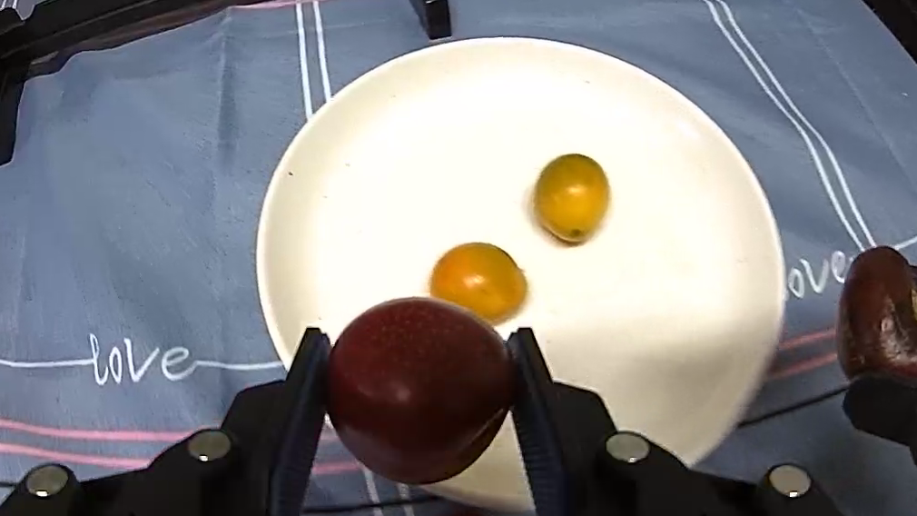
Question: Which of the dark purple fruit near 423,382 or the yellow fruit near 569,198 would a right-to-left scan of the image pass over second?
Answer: the dark purple fruit

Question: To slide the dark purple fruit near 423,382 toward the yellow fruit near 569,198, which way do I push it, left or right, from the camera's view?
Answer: right

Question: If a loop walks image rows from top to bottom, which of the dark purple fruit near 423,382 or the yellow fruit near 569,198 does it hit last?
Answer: the dark purple fruit

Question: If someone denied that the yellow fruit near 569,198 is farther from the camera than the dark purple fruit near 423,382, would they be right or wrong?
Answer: wrong

